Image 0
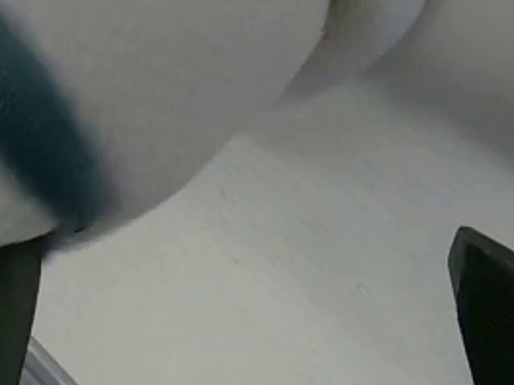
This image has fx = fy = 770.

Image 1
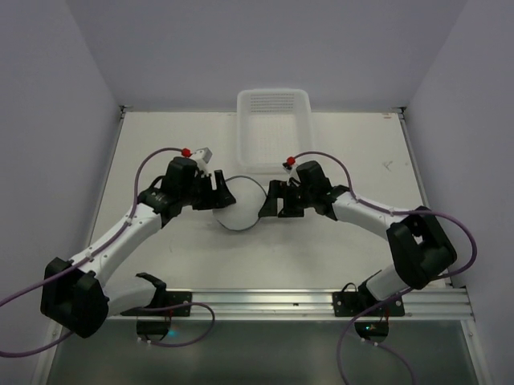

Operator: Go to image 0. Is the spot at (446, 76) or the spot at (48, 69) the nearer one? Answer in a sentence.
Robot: The spot at (48, 69) is nearer the lens.
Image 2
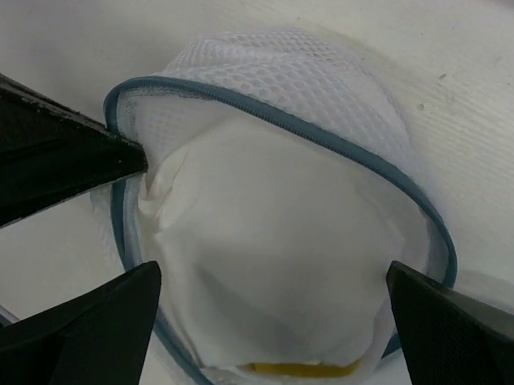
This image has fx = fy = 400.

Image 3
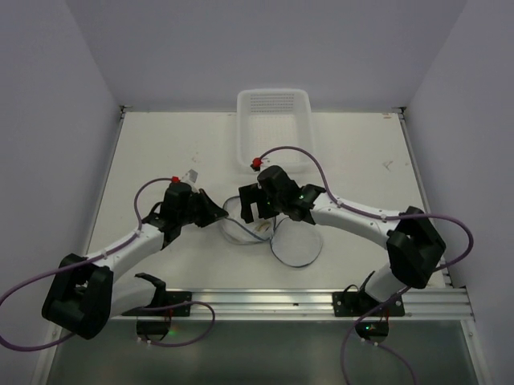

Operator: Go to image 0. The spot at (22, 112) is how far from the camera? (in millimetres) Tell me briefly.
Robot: Depth: 109 millimetres.
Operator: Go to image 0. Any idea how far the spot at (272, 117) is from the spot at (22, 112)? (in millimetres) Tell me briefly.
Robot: Straight line: 134 millimetres.
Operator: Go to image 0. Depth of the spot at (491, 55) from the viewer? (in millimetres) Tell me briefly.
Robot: Looks like 187 millimetres.
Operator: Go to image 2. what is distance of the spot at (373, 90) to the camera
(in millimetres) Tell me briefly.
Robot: 210 millimetres.
